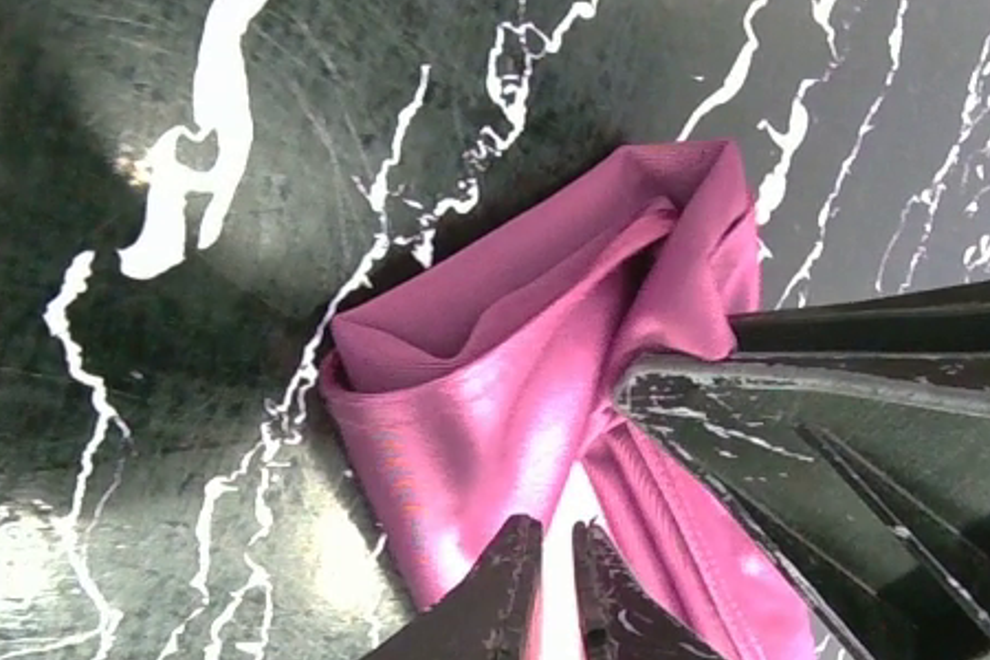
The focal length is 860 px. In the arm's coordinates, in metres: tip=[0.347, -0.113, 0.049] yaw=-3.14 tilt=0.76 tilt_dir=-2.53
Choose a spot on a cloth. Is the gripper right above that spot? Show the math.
Cloth: at (469, 379)
Spot straight below the gripper: (520, 510)
Error right in the image ≈ -0.010 m
Error up in the image ≈ 0.029 m
Image right, in the arm's axes = (cos(yaw), sin(yaw)) = (cos(-3.14), sin(-3.14)) = (-1.000, -0.002)
Image up, in the arm's axes = (-sin(yaw), cos(yaw)) = (0.002, -1.000)
Move = error right × image right + error up × image up = -0.010 × (-1.000, -0.002) + 0.029 × (0.002, -1.000) = (0.010, -0.029) m
Target = tip + move = (0.347, -0.113) + (0.010, -0.029) = (0.357, -0.142) m
Distance to move = √(0.010² + (-0.029)²) = 0.031 m
Lined up (within 0.02 m)? 0.031 ≥ 0.02, so no
